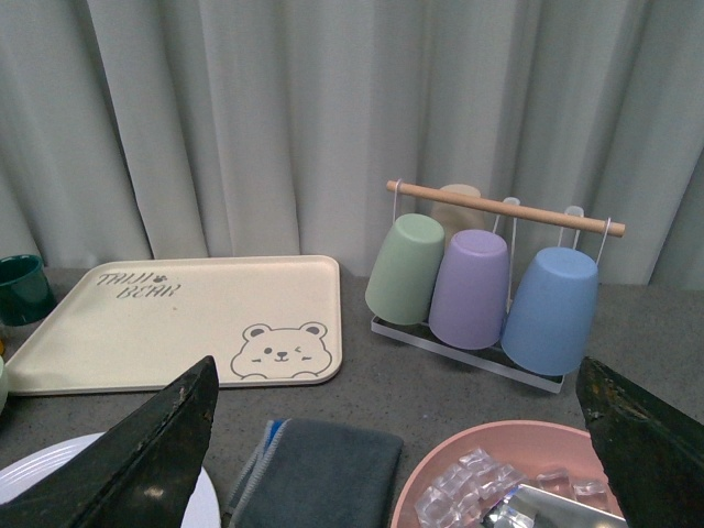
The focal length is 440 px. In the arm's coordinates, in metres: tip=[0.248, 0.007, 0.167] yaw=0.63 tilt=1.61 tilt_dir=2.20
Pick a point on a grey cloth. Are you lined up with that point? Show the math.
Grey cloth: pixel (319, 468)
Spot straight below the gripper: below the image
Gap right in the image ≈ -0.043 m
Gap up in the image ≈ 0.170 m
Image right, in the arm's axes = (cos(yaw), sin(yaw)) = (cos(0.63), sin(0.63)) = (0.808, 0.589)
Image up, in the arm's axes = (-sin(yaw), cos(yaw)) = (-0.589, 0.808)
Move = gap right * image right + gap up * image up = -0.043 * (0.808, 0.589) + 0.170 * (-0.589, 0.808) = (-0.135, 0.112) m
Target = tip + move = (0.248, 0.007) + (-0.135, 0.112) = (0.113, 0.119) m
Distance to move = sqrt((-0.135)^2 + 0.112^2) = 0.175 m
Lined up (within 0.02 m)? 0.175 >= 0.02, so no
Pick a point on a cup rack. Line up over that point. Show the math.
Cup rack: pixel (473, 202)
Spot straight below the gripper: below the image
Gap right in the image ≈ 0.123 m
Gap up in the image ≈ 0.387 m
Image right, in the arm's axes = (cos(yaw), sin(yaw)) = (cos(0.63), sin(0.63)) = (0.808, 0.589)
Image up, in the arm's axes = (-sin(yaw), cos(yaw)) = (-0.589, 0.808)
Move = gap right * image right + gap up * image up = 0.123 * (0.808, 0.589) + 0.387 * (-0.589, 0.808) = (-0.129, 0.385) m
Target = tip + move = (0.248, 0.007) + (-0.129, 0.385) = (0.119, 0.392) m
Distance to move = sqrt((-0.129)^2 + 0.385^2) = 0.406 m
Already lined up (within 0.02 m)? 0.406 >= 0.02, so no
